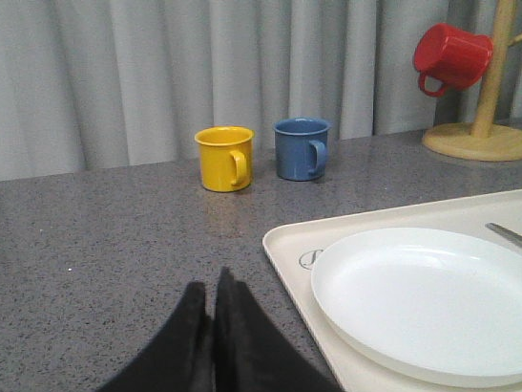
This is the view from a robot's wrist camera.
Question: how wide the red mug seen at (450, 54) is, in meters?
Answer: 0.093 meters.

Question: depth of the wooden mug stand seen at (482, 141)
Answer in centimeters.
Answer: 69.5 centimeters.

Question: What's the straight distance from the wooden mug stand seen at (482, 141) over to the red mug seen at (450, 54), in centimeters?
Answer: 15.6 centimeters.

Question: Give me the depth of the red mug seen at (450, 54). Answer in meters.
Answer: 0.613 meters.

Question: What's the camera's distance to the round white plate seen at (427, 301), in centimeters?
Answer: 37.9 centimeters.

